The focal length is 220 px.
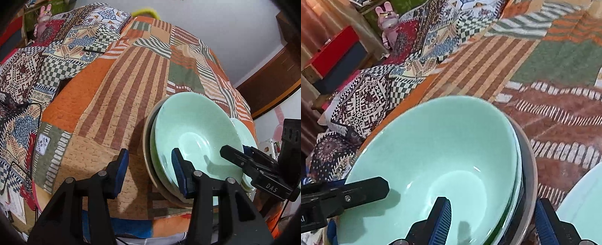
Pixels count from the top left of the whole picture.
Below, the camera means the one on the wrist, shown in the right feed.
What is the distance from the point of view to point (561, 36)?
27.2cm

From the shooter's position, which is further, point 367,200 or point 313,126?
point 313,126

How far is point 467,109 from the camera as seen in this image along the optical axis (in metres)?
0.158

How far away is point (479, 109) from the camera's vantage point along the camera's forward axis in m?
0.148

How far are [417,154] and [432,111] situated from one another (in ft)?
0.131

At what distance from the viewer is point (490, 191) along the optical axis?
0.143 m

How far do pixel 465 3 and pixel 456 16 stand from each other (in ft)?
0.172

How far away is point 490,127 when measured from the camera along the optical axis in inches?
5.60

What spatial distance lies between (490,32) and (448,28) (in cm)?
28.8

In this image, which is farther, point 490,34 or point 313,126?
point 313,126

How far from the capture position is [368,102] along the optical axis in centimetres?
65.7

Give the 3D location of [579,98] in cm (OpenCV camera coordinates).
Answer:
(11.9, -2.6, 18.0)

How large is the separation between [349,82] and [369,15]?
0.919 metres

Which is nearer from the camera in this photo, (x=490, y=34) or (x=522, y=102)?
(x=522, y=102)

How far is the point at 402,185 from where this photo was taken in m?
0.183

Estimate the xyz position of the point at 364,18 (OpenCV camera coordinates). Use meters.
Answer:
(-0.668, -0.783, 1.414)

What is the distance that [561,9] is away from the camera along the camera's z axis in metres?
0.384
